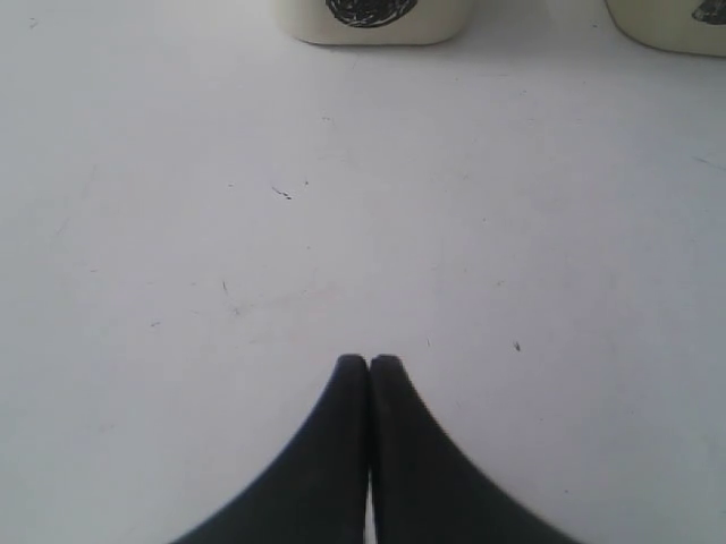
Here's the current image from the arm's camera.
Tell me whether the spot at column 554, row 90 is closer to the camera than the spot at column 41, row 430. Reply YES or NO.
NO
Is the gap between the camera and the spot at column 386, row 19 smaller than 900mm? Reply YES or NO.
YES
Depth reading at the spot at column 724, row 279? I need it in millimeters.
293
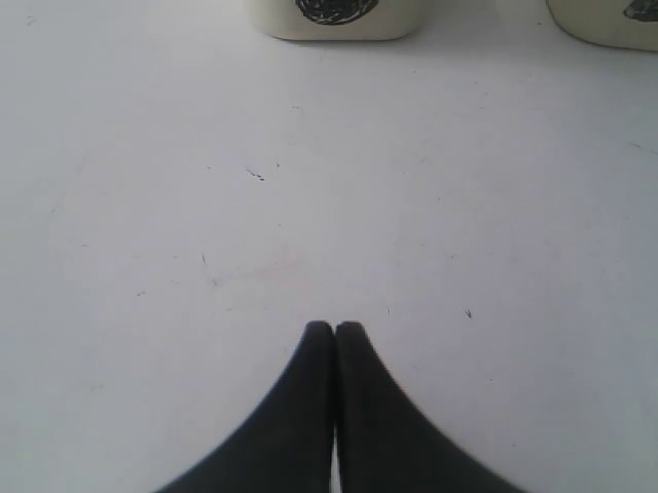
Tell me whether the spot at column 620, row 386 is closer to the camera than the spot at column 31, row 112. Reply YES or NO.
YES
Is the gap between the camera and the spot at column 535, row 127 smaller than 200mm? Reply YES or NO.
NO
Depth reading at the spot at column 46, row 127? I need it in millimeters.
328
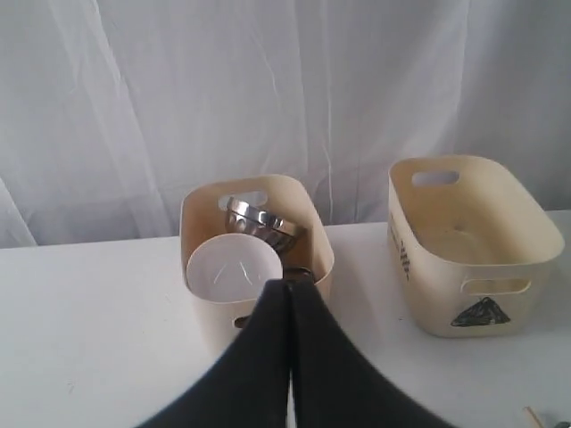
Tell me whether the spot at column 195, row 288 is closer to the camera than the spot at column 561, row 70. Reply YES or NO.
YES
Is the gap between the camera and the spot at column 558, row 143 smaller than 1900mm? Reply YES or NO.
YES
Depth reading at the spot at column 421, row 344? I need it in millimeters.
591
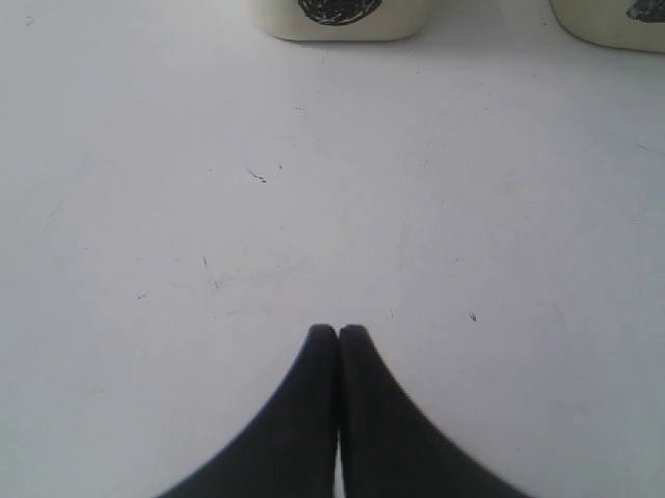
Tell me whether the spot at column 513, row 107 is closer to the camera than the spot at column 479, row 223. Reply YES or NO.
NO
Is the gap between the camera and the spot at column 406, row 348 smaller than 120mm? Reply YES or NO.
NO
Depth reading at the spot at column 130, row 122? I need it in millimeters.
339
